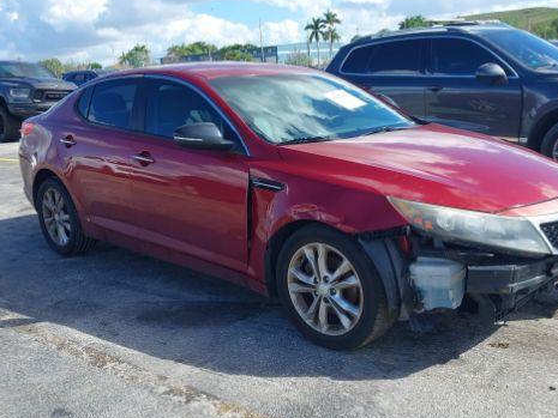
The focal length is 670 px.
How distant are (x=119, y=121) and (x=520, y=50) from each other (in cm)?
511

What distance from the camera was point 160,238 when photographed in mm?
4823

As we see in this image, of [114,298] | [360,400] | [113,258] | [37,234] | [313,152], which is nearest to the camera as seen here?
[360,400]

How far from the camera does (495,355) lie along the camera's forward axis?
143 inches

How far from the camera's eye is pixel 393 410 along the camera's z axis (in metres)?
3.13

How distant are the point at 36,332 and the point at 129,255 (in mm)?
1776

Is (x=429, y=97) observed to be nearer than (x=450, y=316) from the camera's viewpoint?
No

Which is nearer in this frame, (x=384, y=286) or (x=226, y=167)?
(x=384, y=286)

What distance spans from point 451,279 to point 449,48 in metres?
5.64

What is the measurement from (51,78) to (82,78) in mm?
11266

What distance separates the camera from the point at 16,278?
18.4 feet

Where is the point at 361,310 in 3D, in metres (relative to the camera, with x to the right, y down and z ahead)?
(0.44, 0.54, 3.55)

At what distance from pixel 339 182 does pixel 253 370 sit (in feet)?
3.68

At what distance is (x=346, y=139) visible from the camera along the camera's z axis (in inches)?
169

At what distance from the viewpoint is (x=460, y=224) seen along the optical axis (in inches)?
131

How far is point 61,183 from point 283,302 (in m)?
2.86

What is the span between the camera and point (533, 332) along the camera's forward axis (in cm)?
390

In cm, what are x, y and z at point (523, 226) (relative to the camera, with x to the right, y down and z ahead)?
(122, 9, 335)

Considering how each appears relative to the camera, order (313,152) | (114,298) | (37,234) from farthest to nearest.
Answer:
(37,234) > (114,298) > (313,152)

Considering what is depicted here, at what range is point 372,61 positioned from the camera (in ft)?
29.2

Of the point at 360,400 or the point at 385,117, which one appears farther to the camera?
the point at 385,117

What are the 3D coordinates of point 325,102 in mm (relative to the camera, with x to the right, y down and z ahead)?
(334, -760, 4839)

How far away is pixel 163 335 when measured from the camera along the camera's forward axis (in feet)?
13.7
